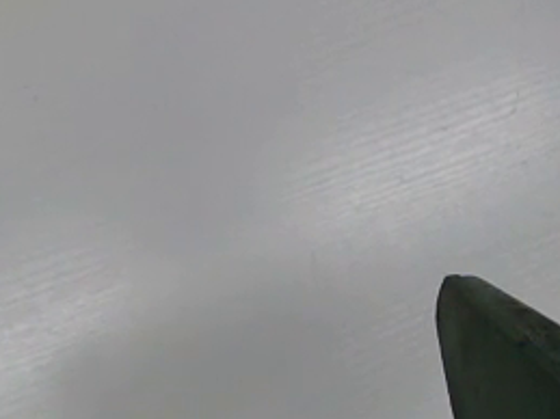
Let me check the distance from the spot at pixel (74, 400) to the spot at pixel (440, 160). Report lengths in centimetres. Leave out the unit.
19.9
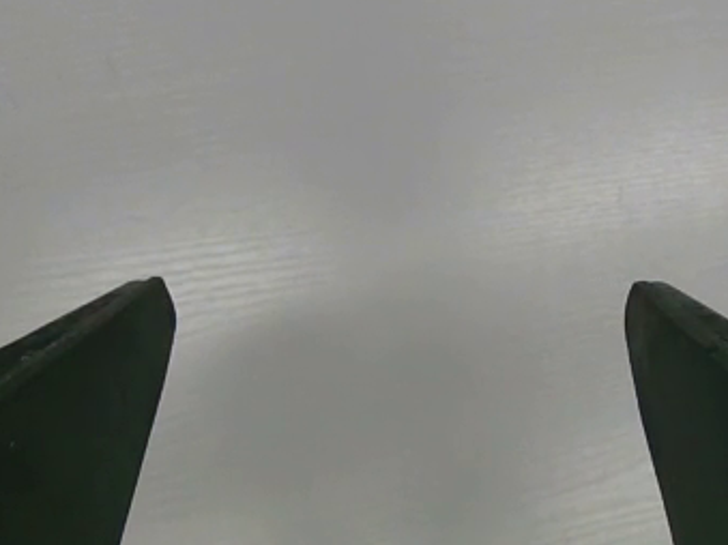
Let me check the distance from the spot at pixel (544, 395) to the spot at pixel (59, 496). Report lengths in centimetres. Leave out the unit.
29.2
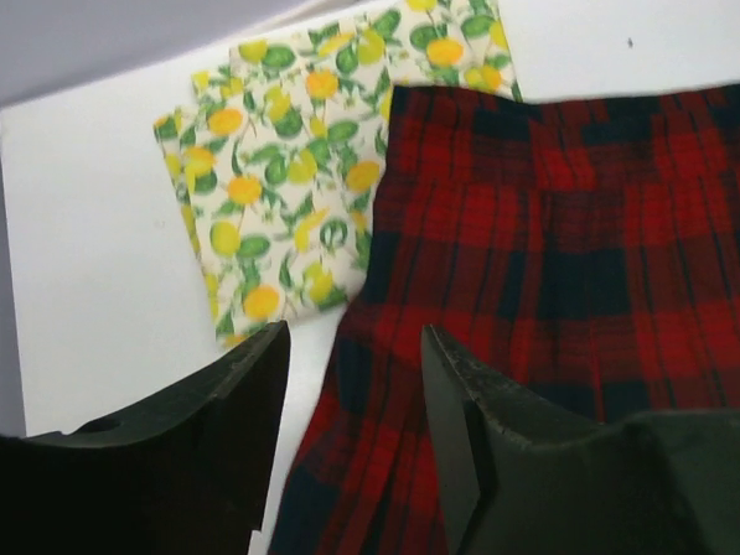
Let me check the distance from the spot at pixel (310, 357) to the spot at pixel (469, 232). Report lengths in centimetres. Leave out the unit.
12.9
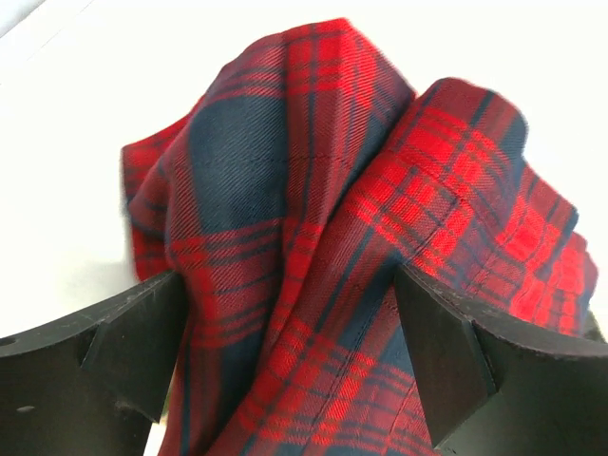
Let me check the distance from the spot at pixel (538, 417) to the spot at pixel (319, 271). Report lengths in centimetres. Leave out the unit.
7.4
